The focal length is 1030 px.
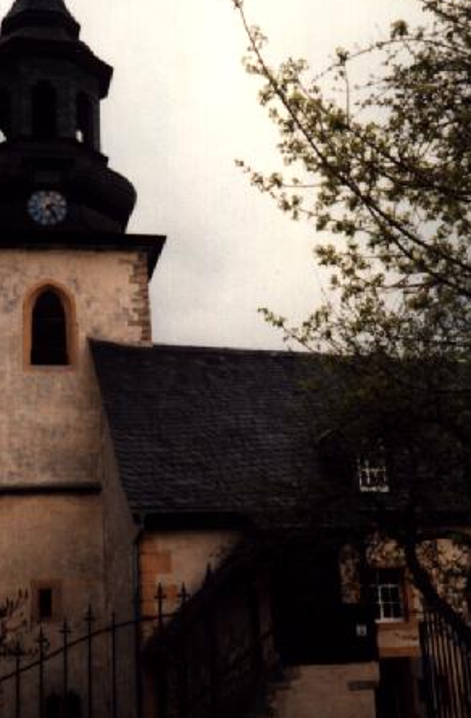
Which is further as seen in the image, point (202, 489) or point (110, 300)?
point (110, 300)

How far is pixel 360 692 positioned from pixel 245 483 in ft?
15.0

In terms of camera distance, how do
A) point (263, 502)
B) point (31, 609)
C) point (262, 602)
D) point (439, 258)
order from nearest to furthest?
point (439, 258) → point (263, 502) → point (262, 602) → point (31, 609)

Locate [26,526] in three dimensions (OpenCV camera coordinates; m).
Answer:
(-4.51, 3.62, 22.28)

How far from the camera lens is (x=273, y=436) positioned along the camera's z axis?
22190 millimetres

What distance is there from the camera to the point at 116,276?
83.4 ft

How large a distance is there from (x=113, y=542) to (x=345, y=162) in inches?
602

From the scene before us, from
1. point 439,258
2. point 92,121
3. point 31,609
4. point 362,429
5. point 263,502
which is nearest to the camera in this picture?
point 439,258

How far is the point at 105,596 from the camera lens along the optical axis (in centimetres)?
2219

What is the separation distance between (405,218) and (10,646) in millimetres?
15588

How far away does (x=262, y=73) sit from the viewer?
714cm

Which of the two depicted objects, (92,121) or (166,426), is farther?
(92,121)

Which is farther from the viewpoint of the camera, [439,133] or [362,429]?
[362,429]

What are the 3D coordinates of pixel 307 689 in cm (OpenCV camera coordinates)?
(119, 547, 1701)

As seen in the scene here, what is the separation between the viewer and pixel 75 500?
22.8m

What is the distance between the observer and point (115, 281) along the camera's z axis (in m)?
25.4

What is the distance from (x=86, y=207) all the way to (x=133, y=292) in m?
2.47

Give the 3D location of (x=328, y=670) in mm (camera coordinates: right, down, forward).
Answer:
(1543, 5180, 17120)

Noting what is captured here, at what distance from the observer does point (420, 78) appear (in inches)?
319

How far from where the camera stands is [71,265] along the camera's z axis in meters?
25.1

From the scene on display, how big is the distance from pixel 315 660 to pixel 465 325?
33.3 ft

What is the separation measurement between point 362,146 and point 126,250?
61.3 ft

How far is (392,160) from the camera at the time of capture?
280 inches
